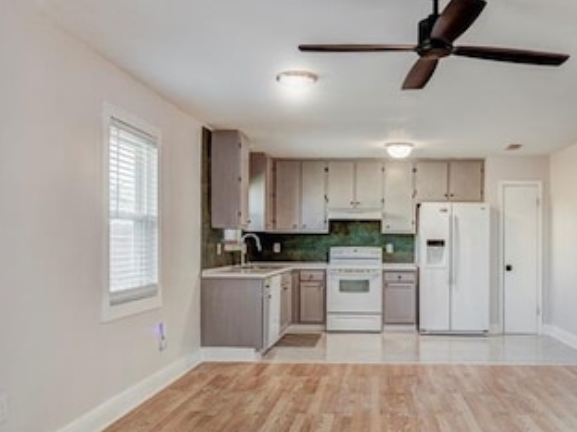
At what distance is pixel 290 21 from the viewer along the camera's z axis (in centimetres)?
328

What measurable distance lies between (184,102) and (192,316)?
2.05 m

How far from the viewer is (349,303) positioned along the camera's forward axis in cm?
788

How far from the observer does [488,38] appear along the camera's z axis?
134 inches

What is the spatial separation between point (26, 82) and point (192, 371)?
317 cm

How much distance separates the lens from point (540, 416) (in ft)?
12.4

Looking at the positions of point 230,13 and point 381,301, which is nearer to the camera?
point 230,13

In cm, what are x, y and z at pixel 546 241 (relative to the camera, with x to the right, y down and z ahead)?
(350, 35, 747)

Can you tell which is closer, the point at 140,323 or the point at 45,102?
the point at 45,102

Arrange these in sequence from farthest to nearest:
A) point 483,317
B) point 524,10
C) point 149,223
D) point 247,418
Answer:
1. point 483,317
2. point 149,223
3. point 247,418
4. point 524,10

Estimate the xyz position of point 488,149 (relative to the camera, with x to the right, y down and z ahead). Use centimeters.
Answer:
(255, -84, 715)

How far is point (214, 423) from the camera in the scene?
3887 millimetres

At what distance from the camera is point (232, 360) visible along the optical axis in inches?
236

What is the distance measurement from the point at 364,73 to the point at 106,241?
83.5 inches

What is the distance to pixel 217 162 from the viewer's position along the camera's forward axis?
6459mm

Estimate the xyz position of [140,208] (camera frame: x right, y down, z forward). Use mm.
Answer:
(-1161, -43, 4849)

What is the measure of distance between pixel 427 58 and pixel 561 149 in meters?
4.90

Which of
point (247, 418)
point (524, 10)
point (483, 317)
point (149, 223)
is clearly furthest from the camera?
point (483, 317)

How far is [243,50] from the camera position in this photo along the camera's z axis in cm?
381

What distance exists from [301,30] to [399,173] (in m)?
4.99

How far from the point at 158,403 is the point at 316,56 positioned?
278 cm

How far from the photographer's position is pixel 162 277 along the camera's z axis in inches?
201

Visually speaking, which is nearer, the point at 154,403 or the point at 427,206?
the point at 154,403
